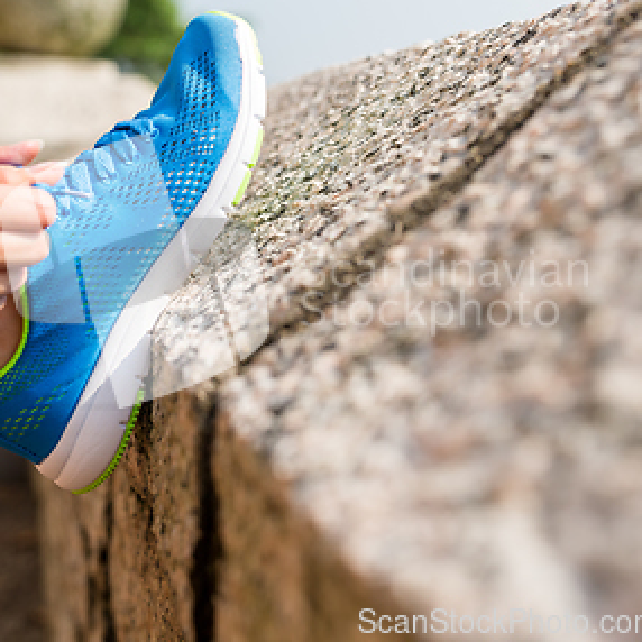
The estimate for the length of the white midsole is 24cm.
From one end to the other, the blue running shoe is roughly 26cm.
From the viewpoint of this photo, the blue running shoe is 43cm away.
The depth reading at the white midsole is 42cm.
